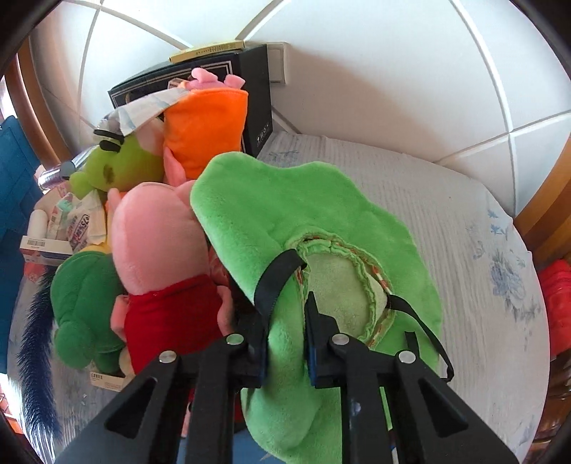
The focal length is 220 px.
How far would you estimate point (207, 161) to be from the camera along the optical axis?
0.650 ft

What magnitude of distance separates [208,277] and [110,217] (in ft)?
0.35

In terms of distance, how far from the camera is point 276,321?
90 millimetres

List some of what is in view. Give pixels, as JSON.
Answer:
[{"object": "green plush hat", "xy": [285, 231]}]

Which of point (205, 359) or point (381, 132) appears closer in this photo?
point (205, 359)

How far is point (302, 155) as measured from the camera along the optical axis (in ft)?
1.15

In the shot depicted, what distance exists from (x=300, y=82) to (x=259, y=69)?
0.09 meters

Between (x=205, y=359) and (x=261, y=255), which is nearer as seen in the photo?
(x=205, y=359)

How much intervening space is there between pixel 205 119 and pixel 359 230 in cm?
16.5

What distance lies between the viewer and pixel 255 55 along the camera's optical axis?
233mm

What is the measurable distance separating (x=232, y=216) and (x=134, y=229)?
71 mm

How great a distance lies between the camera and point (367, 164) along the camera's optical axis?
337mm

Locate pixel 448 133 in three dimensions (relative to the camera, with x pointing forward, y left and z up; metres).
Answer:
(0.301, -0.320, 0.211)

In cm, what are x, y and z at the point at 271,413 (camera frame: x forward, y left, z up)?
(7.2, 0.6, -7.3)

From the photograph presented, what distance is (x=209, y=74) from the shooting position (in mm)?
166

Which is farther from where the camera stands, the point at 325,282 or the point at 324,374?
the point at 325,282

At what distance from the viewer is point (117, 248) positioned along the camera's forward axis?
0.11 meters

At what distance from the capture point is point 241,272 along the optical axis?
102mm
